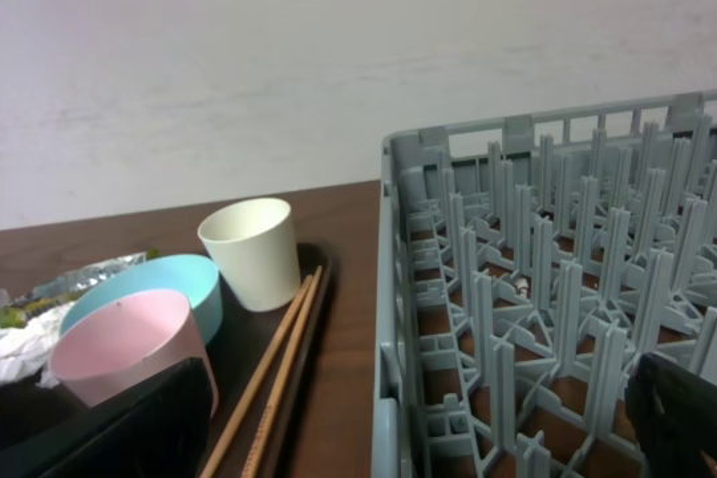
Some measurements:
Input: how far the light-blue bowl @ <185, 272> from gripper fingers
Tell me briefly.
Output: The light-blue bowl @ <185, 272> sits 35.7cm from the gripper's fingertips.
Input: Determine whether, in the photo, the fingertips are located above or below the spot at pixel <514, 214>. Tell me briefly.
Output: In the photo, the fingertips are below the spot at pixel <514, 214>.
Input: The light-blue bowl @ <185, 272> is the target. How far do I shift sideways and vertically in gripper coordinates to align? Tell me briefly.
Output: Go 20.7cm left and 11.9cm down.
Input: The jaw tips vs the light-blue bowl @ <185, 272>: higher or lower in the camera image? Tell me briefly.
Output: The jaw tips are lower in the camera image.
